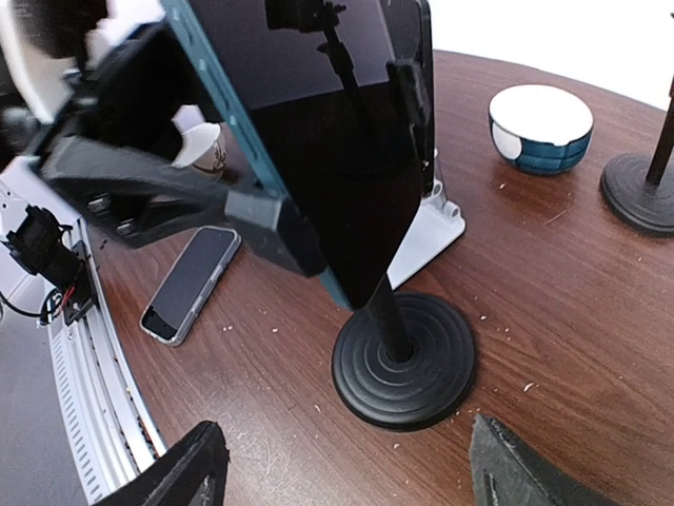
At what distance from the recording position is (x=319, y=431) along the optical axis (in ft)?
0.813

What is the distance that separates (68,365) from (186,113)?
53.7 cm

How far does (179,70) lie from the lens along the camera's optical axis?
0.503 feet

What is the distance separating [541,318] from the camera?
0.249m

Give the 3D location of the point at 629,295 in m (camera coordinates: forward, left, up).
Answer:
(0.230, -0.240, -0.038)

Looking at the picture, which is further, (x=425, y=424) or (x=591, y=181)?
(x=591, y=181)

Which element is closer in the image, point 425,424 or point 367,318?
point 425,424

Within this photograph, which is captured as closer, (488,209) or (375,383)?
(375,383)

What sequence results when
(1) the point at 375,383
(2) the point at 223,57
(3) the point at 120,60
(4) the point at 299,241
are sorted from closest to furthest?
1. (2) the point at 223,57
2. (4) the point at 299,241
3. (3) the point at 120,60
4. (1) the point at 375,383

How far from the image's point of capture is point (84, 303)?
418 mm

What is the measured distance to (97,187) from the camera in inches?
4.25

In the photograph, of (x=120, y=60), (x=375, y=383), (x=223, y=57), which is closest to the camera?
(x=223, y=57)

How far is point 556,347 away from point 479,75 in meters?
0.442

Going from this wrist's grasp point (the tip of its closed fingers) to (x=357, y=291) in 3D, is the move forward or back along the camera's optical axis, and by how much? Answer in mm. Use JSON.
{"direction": "forward", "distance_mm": 39}

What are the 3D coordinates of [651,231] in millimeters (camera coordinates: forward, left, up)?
(246, -288, 18)

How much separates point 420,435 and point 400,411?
0.081 ft

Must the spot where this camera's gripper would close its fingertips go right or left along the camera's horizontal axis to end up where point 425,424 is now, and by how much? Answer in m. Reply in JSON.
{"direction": "right", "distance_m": 0.057}

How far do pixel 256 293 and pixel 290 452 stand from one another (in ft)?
0.533

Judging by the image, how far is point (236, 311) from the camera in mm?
344

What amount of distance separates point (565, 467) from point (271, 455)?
0.711ft

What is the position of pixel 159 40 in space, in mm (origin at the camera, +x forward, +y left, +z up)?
(136, 88, 101)

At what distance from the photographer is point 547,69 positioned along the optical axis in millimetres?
474

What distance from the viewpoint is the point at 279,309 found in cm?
33.0

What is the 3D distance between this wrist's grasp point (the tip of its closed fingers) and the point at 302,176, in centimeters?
7.5

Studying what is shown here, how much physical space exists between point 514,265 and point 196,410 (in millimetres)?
312

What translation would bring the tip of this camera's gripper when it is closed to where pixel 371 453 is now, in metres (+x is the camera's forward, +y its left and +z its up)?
(0.135, -0.019, -0.091)

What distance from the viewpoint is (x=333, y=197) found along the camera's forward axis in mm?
109
